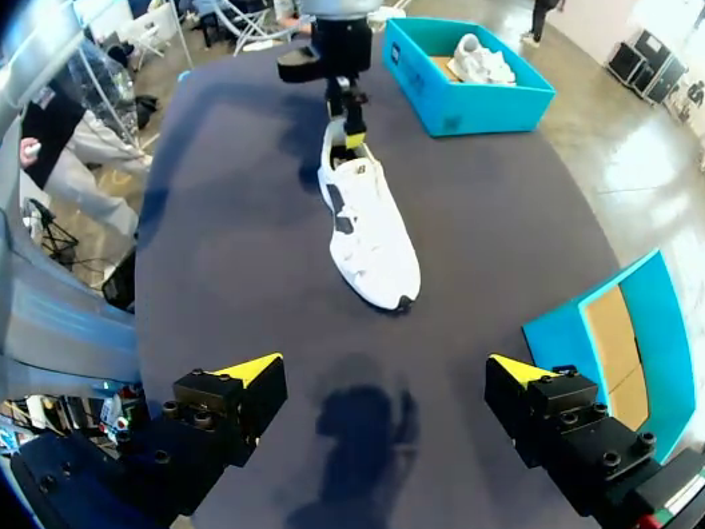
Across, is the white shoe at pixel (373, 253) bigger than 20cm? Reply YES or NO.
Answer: NO
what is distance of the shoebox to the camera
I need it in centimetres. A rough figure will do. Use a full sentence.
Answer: The shoebox has a depth from the camera of 48cm.
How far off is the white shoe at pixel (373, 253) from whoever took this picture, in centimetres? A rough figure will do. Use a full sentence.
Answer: The z-distance from the camera to the white shoe at pixel (373, 253) is 36cm.
